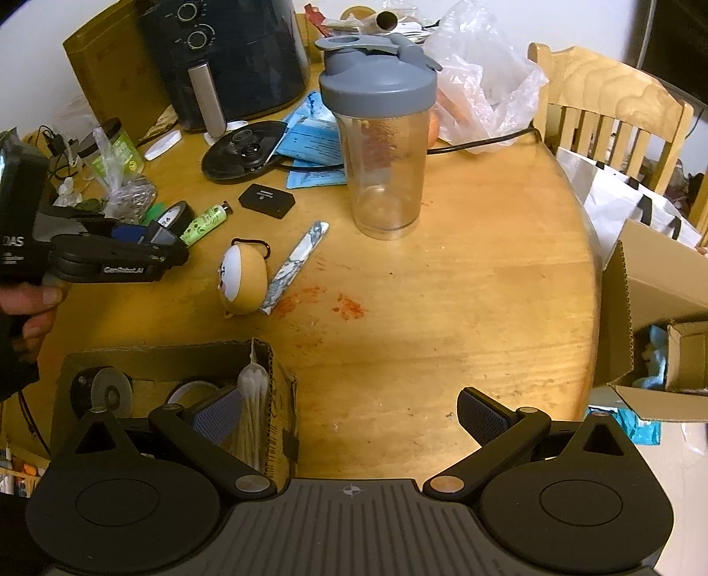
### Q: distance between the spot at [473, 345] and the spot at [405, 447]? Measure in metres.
~0.104 metres

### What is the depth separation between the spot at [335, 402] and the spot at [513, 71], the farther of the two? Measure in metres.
~0.076 metres

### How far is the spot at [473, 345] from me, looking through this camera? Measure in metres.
~0.273 metres

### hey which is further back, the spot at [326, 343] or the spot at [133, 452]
the spot at [326, 343]

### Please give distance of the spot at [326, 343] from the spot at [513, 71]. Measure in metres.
~0.443 metres

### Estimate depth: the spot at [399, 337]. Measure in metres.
~0.285 metres

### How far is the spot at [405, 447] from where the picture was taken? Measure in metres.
~0.239 metres

